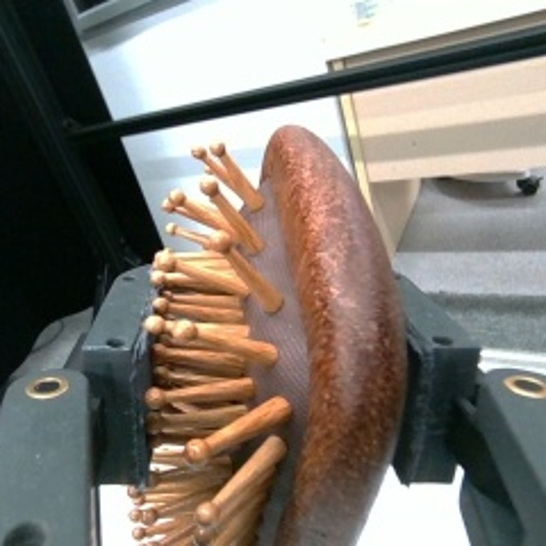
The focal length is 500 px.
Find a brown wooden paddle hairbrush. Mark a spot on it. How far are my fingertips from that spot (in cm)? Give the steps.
Where the fingertips would meet: pixel (251, 301), depth ~ 11.2 cm
Brown wooden paddle hairbrush: pixel (276, 326), depth ~ 8.6 cm
Ahead = object depth - fingertip depth = 8.6 - 11.2 = -2.6 cm
Right of the fingertips ~ 0.2 cm
Down from the fingertips ~ 0.3 cm
Straight-line distance = sqrt(ahead**2 + right**2 + down**2) = sqrt((-2.6)**2 + 0.2**2 + 0.3**2) = 2.6 cm
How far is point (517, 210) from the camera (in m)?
1.584
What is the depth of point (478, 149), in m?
1.197
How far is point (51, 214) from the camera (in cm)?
155.3
